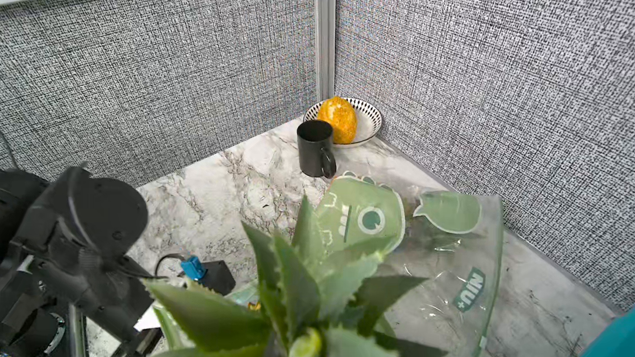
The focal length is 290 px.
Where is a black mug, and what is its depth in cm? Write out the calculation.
Position in the image: (316, 160)
Endpoints: (299, 151), (331, 148)
Size in the image = √((331 - 299)² + (151 - 148)²) = 32 px
Actual size ≈ 7.3 cm
Distance from the camera = focal length · actual size / size in the image = 290 · 7.3 / 32 = 66.2 cm
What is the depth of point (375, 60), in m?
0.739
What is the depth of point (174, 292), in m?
0.089
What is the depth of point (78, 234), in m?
0.217
